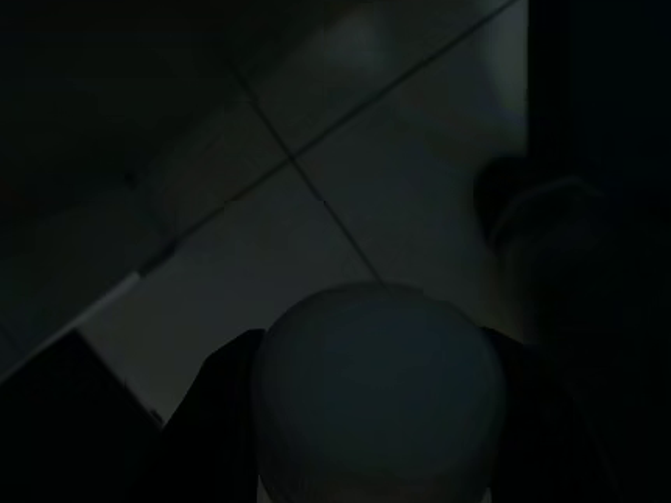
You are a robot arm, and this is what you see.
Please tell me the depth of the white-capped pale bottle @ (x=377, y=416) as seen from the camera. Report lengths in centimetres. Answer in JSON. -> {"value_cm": 8}
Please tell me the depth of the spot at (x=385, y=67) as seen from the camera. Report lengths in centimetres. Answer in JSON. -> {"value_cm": 60}
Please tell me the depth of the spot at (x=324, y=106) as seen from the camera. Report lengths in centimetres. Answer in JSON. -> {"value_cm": 61}
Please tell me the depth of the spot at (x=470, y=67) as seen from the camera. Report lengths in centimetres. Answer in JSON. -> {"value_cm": 59}
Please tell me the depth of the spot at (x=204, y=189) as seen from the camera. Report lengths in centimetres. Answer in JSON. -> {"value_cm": 64}
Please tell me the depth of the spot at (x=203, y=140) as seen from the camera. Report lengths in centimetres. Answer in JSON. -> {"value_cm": 62}
